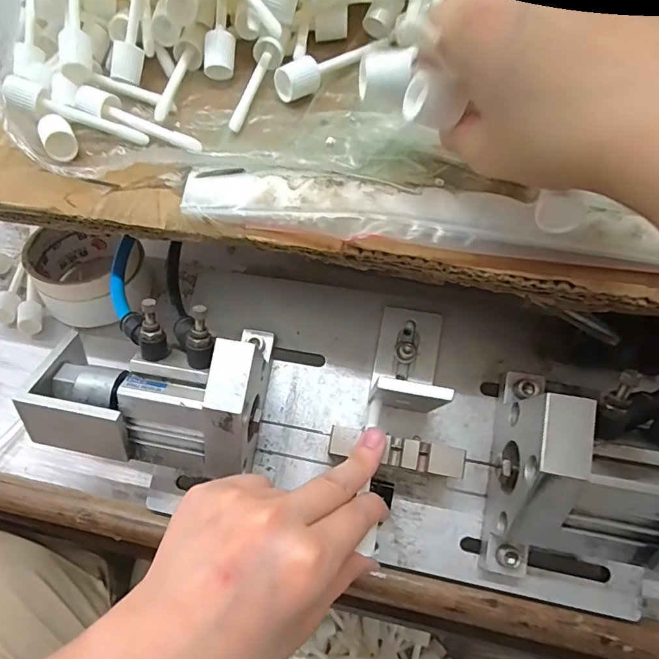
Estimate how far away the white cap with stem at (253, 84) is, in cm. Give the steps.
Edge pixels: (280, 41), (228, 127)
Physical size ≈ 5.9 cm
Size in pixels = sqrt((280 - 228)^2 + (127 - 41)^2) = 100 px
Focal length ≈ 480 px
Depth = focal length * physical size / size in pixels = 480 * 5.9 / 100 = 28.3 cm
